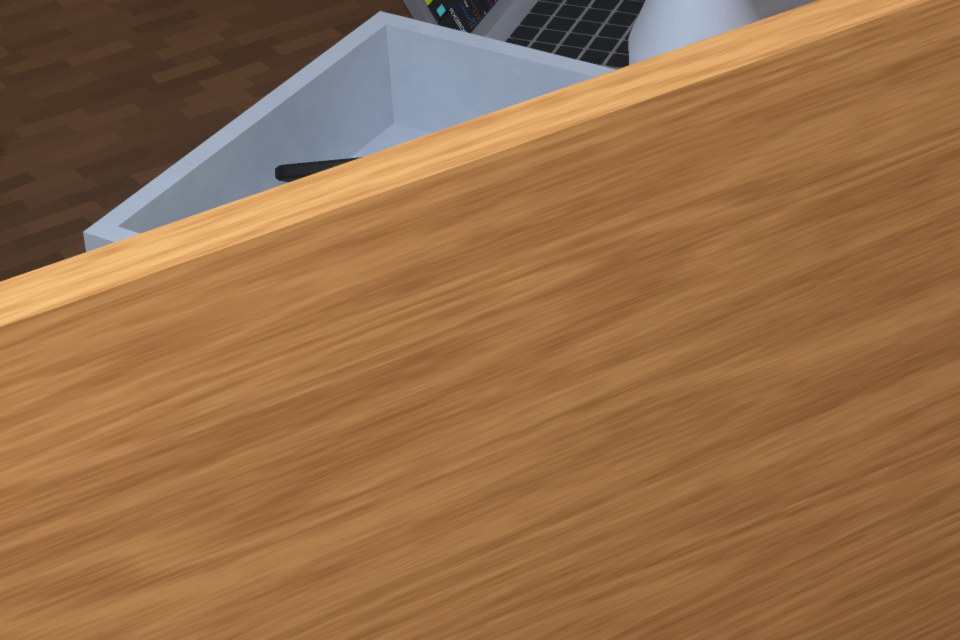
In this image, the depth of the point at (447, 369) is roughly 0.73 m.
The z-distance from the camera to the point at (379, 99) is 1.63 m.
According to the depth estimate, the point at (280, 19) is 1.79 m from the camera.
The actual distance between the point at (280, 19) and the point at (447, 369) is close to 1.09 m.
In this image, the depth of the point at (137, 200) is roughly 1.45 m.
